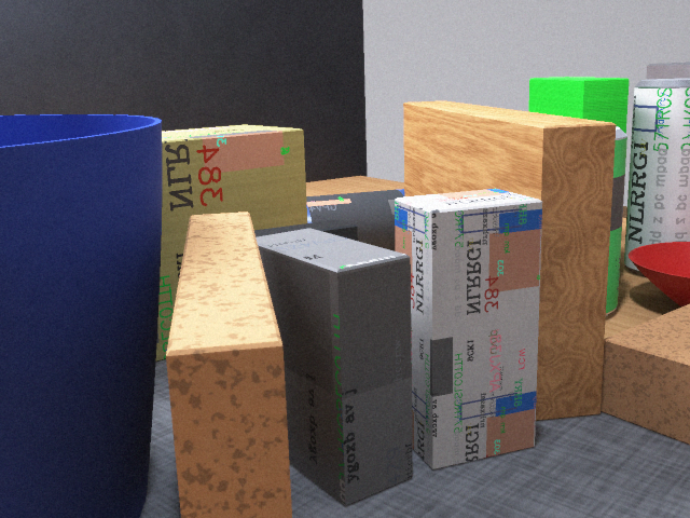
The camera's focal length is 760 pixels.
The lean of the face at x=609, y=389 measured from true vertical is 0 degrees.
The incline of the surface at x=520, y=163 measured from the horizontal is 90 degrees.
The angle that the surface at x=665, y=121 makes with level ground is 90 degrees.
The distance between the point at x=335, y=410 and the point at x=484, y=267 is 7.4 centimetres.
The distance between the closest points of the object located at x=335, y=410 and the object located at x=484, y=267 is 0.9 centimetres.
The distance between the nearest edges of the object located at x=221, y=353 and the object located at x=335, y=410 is 0.4 centimetres.
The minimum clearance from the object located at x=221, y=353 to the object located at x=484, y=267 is 5.6 centimetres.
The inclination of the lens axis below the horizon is 14 degrees.
